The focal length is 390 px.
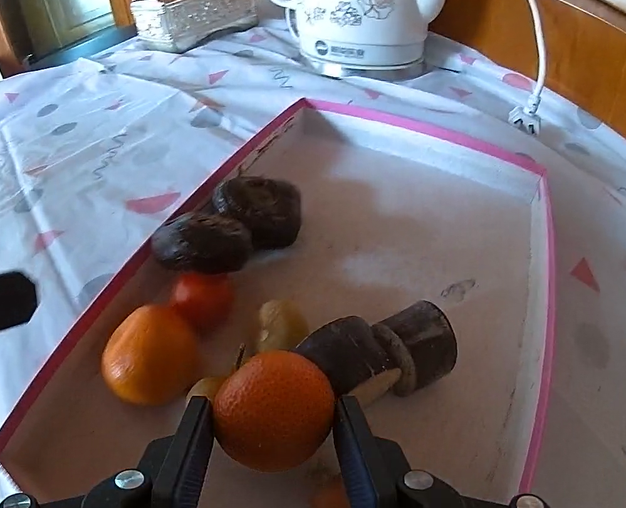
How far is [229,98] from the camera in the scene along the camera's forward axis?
1.127 ft

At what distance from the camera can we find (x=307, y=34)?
0.380 metres

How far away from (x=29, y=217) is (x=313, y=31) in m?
0.331

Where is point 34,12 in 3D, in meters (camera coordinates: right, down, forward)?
(-2.629, -2.584, 2.532)

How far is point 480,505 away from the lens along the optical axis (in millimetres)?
68

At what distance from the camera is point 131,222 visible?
0.229 meters

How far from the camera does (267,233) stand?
0.189 meters

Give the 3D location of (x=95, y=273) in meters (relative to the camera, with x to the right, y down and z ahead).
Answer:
(-0.126, 0.009, 0.198)

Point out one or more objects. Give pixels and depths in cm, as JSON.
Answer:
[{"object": "small red tomato", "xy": [202, 298], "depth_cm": 15.9}, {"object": "shallow pink-edged cardboard tray", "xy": [545, 267], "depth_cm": 17.6}, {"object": "round orange tangerine", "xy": [274, 410], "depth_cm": 9.7}]

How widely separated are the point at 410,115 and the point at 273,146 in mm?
112

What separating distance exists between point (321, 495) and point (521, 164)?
23.5cm

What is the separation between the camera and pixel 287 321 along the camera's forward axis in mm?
150

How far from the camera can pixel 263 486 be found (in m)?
0.125

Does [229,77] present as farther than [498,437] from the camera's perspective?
Yes

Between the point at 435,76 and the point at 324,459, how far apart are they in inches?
16.36

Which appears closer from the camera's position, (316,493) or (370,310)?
(316,493)

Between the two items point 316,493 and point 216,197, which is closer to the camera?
point 316,493

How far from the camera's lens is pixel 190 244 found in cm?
15.5
